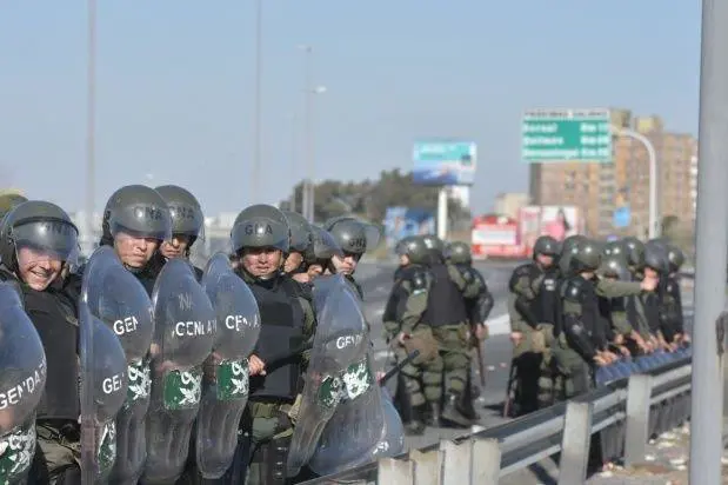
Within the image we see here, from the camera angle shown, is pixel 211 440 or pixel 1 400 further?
pixel 211 440

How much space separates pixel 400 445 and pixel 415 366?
691cm

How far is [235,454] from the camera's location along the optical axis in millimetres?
7500

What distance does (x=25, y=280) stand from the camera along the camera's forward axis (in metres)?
6.10

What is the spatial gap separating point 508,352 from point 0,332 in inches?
842

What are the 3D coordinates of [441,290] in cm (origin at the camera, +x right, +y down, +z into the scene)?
(73, 45, 1532)

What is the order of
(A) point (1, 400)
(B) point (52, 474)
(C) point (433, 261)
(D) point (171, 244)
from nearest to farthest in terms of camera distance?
(A) point (1, 400)
(B) point (52, 474)
(D) point (171, 244)
(C) point (433, 261)

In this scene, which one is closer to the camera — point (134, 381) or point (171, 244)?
point (134, 381)

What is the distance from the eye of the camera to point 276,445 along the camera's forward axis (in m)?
7.62

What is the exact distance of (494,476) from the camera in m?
7.92

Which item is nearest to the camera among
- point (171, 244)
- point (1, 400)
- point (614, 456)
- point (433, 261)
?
point (1, 400)

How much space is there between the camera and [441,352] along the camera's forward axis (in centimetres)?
1538

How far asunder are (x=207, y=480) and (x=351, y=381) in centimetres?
91

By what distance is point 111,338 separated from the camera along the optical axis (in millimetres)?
5695

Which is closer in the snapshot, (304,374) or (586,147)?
(304,374)

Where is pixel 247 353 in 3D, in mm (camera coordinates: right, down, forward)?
(-491, 469, 6855)

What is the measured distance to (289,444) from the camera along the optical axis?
762 cm

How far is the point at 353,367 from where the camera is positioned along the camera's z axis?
756cm

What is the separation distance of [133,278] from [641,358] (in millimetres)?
10250

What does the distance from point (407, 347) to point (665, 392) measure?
2.49 meters

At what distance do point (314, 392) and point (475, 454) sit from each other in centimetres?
88

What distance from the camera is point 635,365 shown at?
1499 centimetres

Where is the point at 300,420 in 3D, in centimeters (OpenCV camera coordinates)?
(-29, 81, 741)
